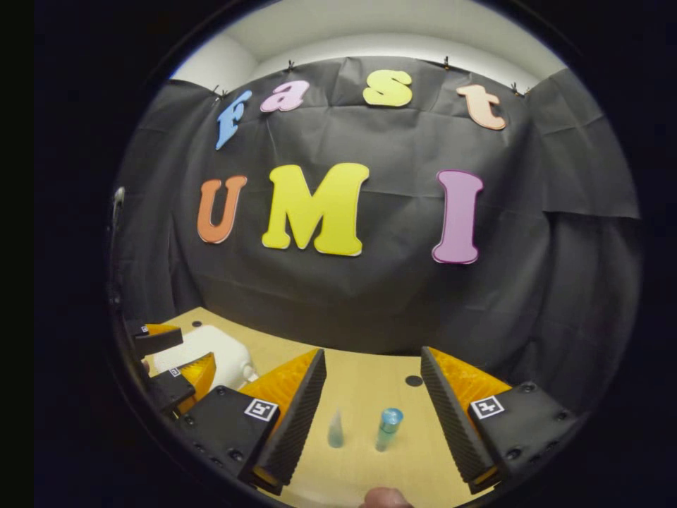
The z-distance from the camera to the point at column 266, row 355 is 27 in.
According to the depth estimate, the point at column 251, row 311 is 34 in from the camera.
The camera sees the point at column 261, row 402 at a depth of 3 in.
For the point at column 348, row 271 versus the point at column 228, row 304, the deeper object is the point at column 228, row 304.
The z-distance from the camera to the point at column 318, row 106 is 31 in.
